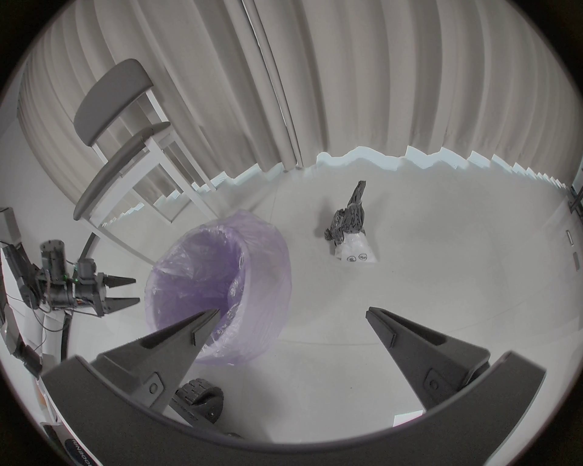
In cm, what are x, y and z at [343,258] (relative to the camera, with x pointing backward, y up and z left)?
(-39.8, -6.6, -13.9)

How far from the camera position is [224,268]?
335 mm

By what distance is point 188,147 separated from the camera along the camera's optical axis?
671 mm

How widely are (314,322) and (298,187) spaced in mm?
508

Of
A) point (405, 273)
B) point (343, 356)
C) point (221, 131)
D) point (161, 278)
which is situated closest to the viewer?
point (161, 278)

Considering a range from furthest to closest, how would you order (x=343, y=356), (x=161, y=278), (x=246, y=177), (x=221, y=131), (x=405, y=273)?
(x=246, y=177) → (x=221, y=131) → (x=405, y=273) → (x=343, y=356) → (x=161, y=278)

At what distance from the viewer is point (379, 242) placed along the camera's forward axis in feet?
1.377

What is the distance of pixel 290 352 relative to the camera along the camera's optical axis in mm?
325

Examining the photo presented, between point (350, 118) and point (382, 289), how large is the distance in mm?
622

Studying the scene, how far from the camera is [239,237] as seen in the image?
24.0 centimetres

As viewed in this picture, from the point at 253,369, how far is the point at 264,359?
4.4 cm

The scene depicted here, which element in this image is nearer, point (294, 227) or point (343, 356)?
point (343, 356)

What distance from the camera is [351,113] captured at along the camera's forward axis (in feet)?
1.648

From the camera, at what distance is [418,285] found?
32.3 cm

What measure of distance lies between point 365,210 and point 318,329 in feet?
1.285

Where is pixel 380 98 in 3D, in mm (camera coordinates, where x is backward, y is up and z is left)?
(-418, 496, -332)

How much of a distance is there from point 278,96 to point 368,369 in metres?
0.819

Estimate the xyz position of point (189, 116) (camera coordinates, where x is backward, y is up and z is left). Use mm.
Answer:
(-576, 576, 499)

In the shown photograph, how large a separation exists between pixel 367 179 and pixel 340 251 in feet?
1.205

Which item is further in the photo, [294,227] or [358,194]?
[294,227]

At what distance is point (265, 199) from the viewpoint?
655 millimetres

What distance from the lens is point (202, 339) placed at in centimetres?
6.3
